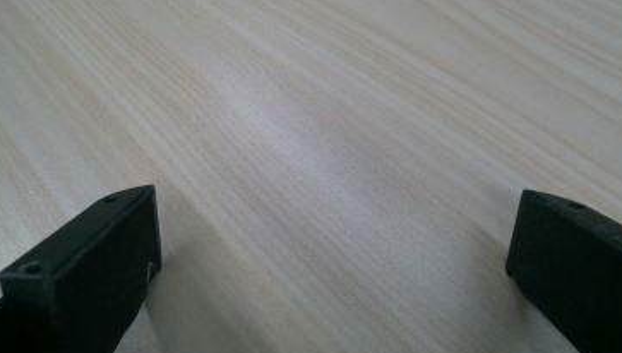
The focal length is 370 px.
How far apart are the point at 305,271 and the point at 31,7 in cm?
14.7

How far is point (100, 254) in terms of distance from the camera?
5.6 centimetres

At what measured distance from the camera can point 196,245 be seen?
0.324 feet

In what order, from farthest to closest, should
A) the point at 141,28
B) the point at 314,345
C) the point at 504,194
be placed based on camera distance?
the point at 141,28 > the point at 504,194 > the point at 314,345

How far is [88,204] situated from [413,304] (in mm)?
92

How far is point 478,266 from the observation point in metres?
0.10

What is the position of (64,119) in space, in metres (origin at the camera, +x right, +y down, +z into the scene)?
(-0.080, -0.019, 0.116)

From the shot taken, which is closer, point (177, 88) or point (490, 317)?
point (490, 317)

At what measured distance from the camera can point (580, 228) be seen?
70mm

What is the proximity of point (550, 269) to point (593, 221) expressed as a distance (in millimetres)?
13

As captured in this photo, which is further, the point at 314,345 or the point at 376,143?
the point at 376,143

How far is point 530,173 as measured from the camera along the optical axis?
0.369 feet

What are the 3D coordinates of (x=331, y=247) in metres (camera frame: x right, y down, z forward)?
(0.005, 0.019, 0.100)

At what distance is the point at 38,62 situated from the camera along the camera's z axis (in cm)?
12.6

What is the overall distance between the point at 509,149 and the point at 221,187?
0.09m

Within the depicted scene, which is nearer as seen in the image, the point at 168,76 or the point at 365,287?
the point at 365,287

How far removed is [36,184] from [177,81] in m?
0.05

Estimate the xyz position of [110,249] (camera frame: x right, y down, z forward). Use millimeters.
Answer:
(-33, 12, 59)

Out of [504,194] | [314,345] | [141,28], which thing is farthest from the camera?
[141,28]

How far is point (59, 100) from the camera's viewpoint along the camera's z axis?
0.12m

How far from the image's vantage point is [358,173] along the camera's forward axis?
0.362 feet

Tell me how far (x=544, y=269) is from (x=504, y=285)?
0.02 m

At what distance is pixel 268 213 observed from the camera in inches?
4.08
